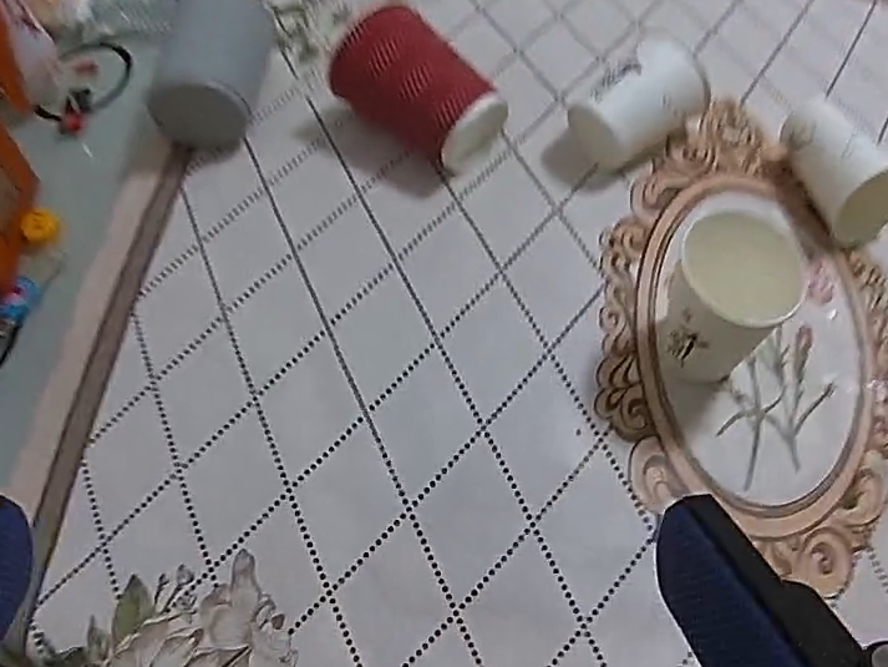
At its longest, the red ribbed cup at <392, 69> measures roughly 12 centimeters.
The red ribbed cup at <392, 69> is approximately 7 centimeters in width.
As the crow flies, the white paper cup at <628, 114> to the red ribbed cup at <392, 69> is 16 centimeters.
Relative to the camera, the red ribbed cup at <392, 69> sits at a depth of 49 centimeters.
